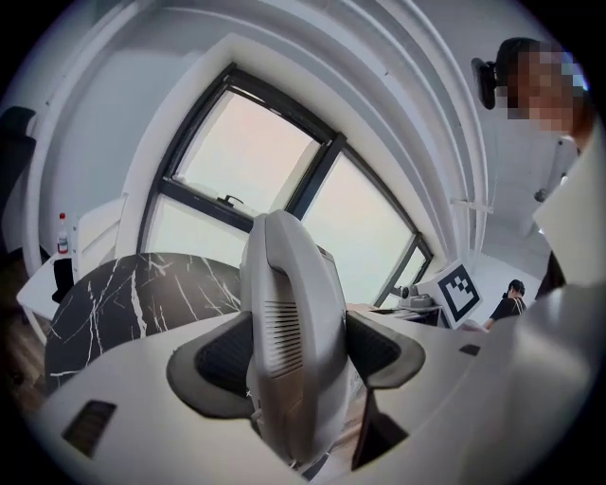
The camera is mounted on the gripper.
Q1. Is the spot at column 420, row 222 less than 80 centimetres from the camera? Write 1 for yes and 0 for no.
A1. 0

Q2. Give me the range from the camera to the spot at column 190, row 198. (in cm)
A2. 73.6 centimetres, roughly.

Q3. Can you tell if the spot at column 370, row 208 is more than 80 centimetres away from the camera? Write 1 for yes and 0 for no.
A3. 1

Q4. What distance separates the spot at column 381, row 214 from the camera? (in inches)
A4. I'd say 53.7 inches.

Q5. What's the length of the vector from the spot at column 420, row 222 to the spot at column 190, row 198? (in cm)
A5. That's roughly 220.8 centimetres.

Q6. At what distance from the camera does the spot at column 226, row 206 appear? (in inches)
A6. Maybe 33.4 inches.

